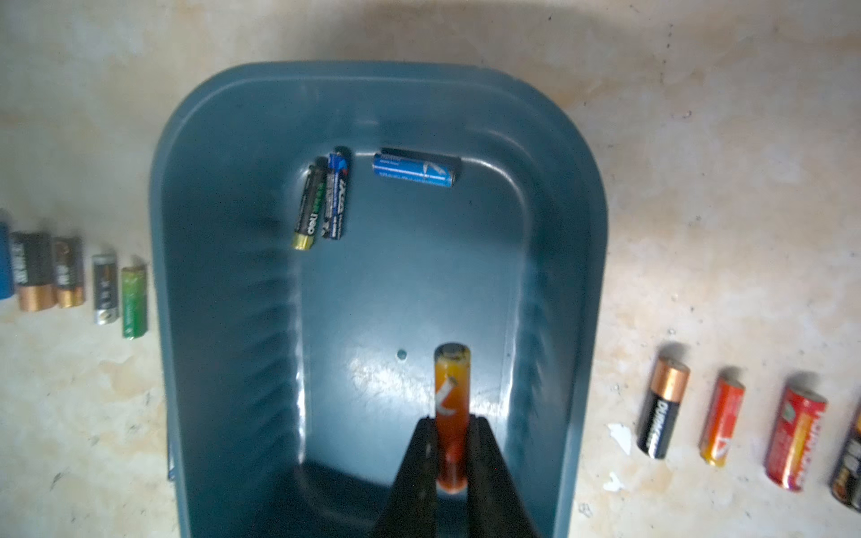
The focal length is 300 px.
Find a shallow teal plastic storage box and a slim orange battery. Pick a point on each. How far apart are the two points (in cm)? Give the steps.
Shallow teal plastic storage box: at (593, 261), depth ≈ 9.3 cm
Slim orange battery: at (450, 388), depth ≈ 8.3 cm
Offset across the image ≈ 5.5 cm
Depth offset = 9.3 - 8.3 = 1.0 cm
Straight-line distance = sqrt(offset across the image^2 + depth offset^2) = sqrt(5.5^2 + 1.0^2) = 5.6 cm
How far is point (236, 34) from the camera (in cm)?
16.2
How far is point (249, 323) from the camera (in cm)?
15.7
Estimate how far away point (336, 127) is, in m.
0.139
